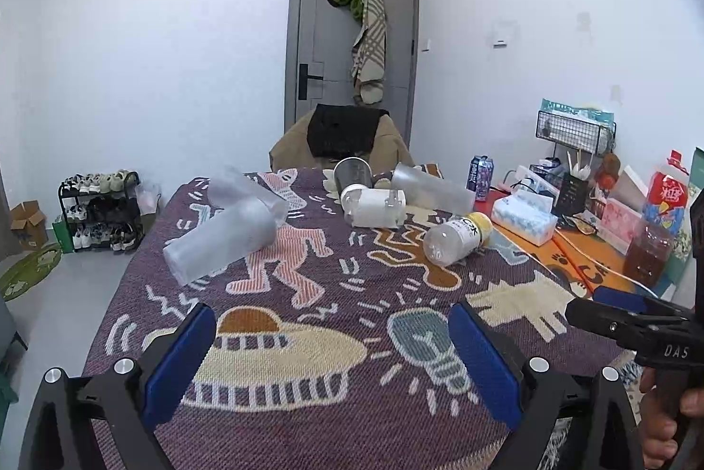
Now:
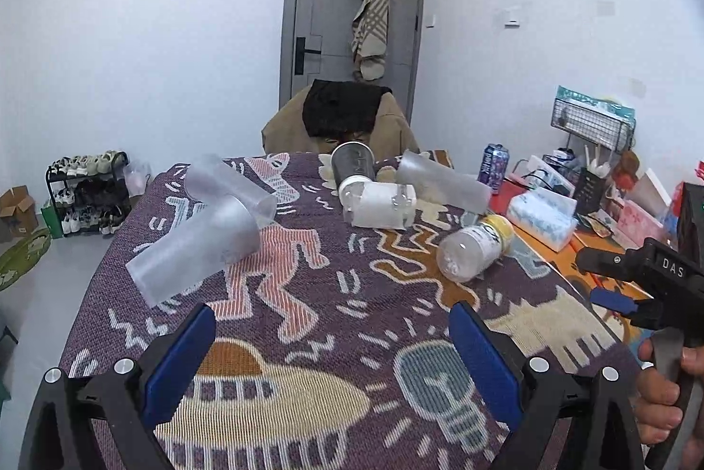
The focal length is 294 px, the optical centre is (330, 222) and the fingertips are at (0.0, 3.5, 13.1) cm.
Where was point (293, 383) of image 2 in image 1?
[304, 336]
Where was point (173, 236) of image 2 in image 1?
[202, 228]
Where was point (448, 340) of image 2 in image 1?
[433, 310]
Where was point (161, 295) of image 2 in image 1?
[193, 275]
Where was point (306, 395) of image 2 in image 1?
[315, 345]
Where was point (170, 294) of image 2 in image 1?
[199, 276]
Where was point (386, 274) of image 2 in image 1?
[380, 261]
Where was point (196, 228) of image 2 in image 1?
[221, 223]
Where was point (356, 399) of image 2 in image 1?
[356, 349]
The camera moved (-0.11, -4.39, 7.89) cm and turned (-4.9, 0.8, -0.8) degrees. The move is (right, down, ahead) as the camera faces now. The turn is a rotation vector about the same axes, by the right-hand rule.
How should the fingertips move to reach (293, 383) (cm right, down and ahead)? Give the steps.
Match in image 1: (304, 336)
Lens distortion: too large to triangulate
Depth by eye ≈ 22.7 cm
Right of the camera ≈ -3.3 cm
Down from the camera ≈ 14.0 cm
From the fingertips = (right, down, depth) − fingertips = (-3.3, 14.0, 22.7) − (0.0, 3.5, 13.1) = (-3.3, 10.5, 9.6) cm
Is that point where the fingertips would close? no
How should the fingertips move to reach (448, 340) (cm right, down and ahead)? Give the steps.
Match in image 1: (433, 310)
Lens distortion: too large to triangulate
Depth by eye ≈ 27.5 cm
Right of the camera ≈ 12.5 cm
Down from the camera ≈ 12.5 cm
From the fingertips = (right, down, depth) − fingertips = (12.5, 12.5, 27.5) − (0.0, 3.5, 13.1) = (12.5, 9.0, 14.4) cm
Is that point where the fingertips would close? no
